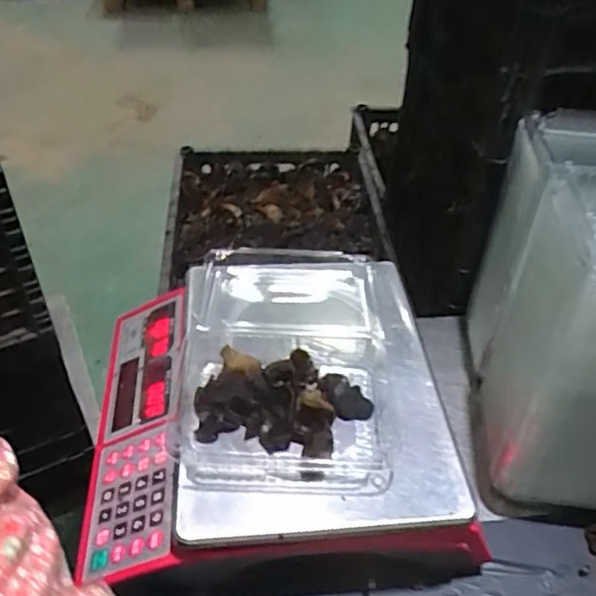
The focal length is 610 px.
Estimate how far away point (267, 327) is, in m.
0.521
